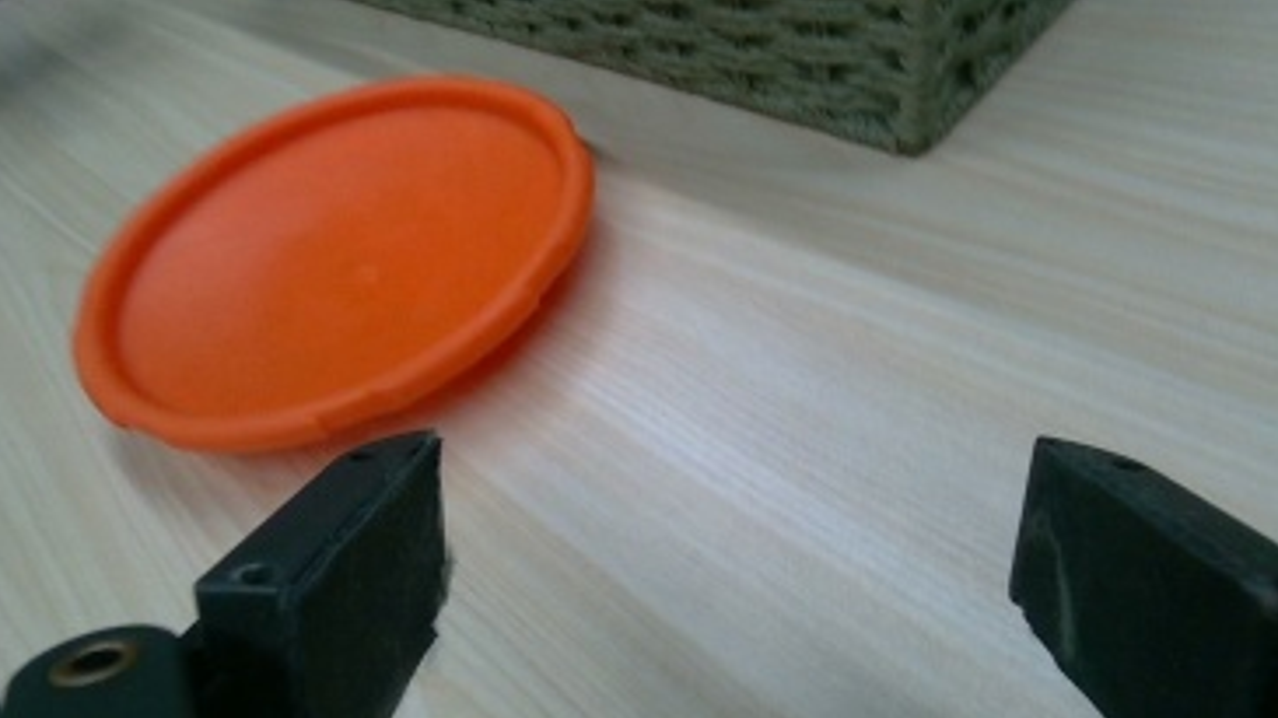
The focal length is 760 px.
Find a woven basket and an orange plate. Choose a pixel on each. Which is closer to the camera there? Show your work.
Woven basket: pixel (870, 68), depth ≈ 19.8 cm
Orange plate: pixel (337, 260), depth ≈ 23.2 cm
Compare the depths: 19.8 < 23.2
Answer: woven basket
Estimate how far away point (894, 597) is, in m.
0.141
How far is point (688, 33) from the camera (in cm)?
23.3
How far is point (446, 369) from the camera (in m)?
0.176
